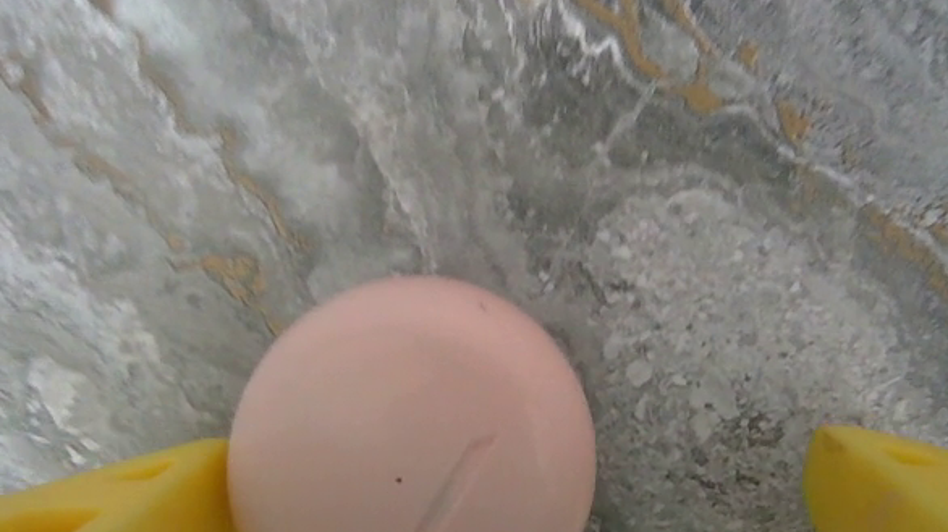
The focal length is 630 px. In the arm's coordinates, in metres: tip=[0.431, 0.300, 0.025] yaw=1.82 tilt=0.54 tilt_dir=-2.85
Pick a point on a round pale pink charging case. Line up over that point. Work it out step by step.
Round pale pink charging case: at (411, 469)
Where the gripper would land: (526, 462)
Gap right in the image ≈ -0.013 m
Gap up in the image ≈ 0.005 m
Image right, in the arm's axes = (cos(yaw), sin(yaw)) = (cos(1.82), sin(1.82)) = (-0.247, 0.969)
Image up, in the arm's axes = (-sin(yaw), cos(yaw)) = (-0.969, -0.247)
Move = gap right * image right + gap up * image up = -0.013 * (-0.247, 0.969) + 0.005 * (-0.969, -0.247) = (-0.002, -0.014) m
Target = tip + move = (0.431, 0.300) + (-0.002, -0.014) = (0.429, 0.286) m
Length of the move = sqrt((-0.002)^2 + (-0.014)^2) = 0.014 m
Lined up before moving (within 0.02 m)? 0.014 < 0.02, so yes
